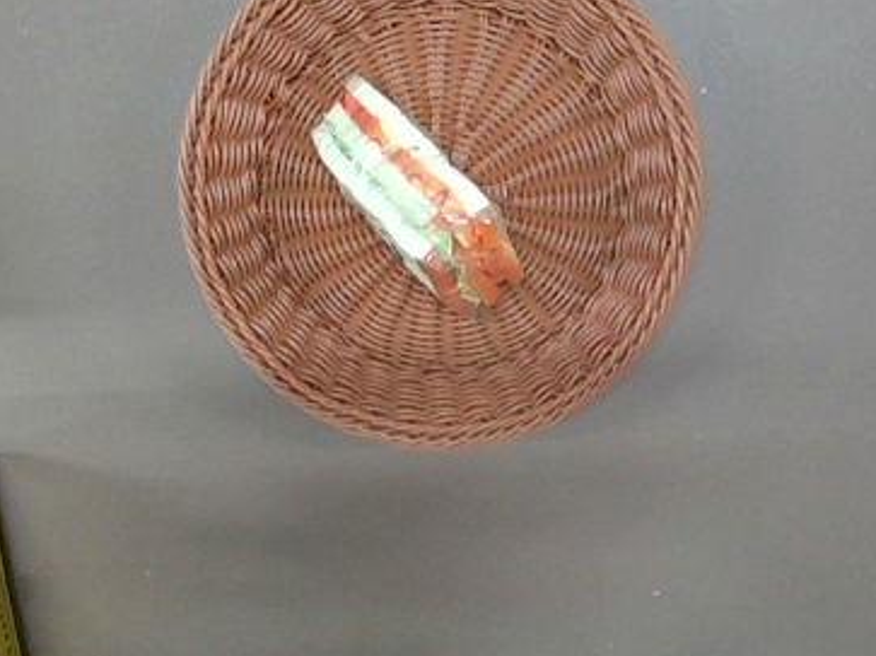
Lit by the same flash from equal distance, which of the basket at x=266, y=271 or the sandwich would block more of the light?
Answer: The basket.
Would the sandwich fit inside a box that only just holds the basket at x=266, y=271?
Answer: Yes.
